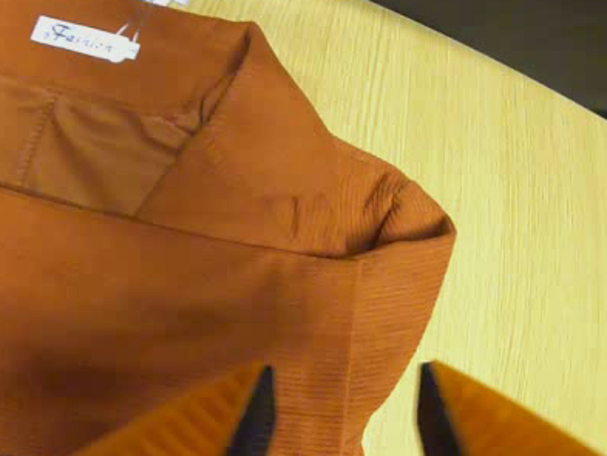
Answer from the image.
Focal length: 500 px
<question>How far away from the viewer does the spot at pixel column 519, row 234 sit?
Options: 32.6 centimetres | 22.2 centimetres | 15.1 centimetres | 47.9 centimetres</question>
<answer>32.6 centimetres</answer>
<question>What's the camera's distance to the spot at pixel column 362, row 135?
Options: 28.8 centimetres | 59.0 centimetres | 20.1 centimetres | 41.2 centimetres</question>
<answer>28.8 centimetres</answer>
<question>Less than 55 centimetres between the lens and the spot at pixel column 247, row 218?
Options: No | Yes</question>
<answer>Yes</answer>
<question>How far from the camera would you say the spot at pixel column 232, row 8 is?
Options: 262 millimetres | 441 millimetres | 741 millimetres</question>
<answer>262 millimetres</answer>
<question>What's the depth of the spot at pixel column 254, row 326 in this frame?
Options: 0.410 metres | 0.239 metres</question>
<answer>0.239 metres</answer>
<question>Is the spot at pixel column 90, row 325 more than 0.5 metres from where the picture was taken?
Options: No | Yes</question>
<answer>No</answer>
